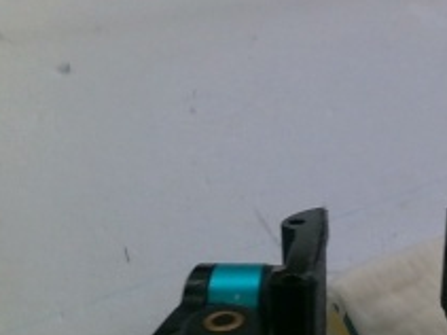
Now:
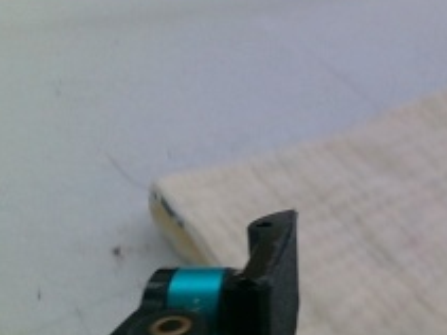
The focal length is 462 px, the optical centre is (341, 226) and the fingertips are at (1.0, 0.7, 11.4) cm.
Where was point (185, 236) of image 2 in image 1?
out of view
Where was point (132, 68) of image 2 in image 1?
[274, 77]
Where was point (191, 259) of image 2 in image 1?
out of view
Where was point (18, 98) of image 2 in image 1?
[148, 116]
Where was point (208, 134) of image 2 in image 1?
[369, 179]
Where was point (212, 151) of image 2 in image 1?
[376, 206]
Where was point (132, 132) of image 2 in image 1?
[280, 173]
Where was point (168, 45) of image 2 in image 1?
[312, 43]
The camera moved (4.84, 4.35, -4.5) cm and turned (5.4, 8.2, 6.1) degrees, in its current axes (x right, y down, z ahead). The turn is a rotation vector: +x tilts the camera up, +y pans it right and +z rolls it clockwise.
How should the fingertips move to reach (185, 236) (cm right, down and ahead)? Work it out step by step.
In image 1: out of view, so can't triangulate
Depth by eye ~ 16.3 cm
Right of the camera = (x - centre x) * depth / focal length = (185 - 341) * 16.3 / 462 = -5.5 cm
Down from the camera = (y - centre y) * depth / focal length = (236 - 226) * 16.3 / 462 = 0.4 cm
Offset = (right, down, depth) - fingertips = (-5.5, 0.4, 16.3) - (1.0, 0.7, 11.4) = (-6.5, -0.3, 4.9) cm
If I closed now, would that point be between the fingertips? no
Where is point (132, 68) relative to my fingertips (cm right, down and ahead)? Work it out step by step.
In image 1: (274, 77)
Lens distortion: small
With the camera's turn undone = (274, 77) rotated by (-5.4, -8.2, -6.1) degrees = (194, 131)
Parallax in y = 131 - 68 = 63 px
Pixels from centre = 131 - 226 = -95 px
Depth = (focal length * move down - pixels from centre * move ahead) / parallax = (462 * 4.35 - (-95) * (-4.5)) / 63 = (2009.7 - 427.5) / 63 = 1582.2 / 63 = 25.1 cm
Right of the camera ~ -11.5 cm
Down from the camera ~ -8.7 cm
Offset = (right, down, depth) - fingertips = (-11.5, -8.7, 25.1) - (1.0, 0.7, 11.4) = (-12.5, -9.4, 13.7) cm
If I closed now, would that point be between the fingertips? no
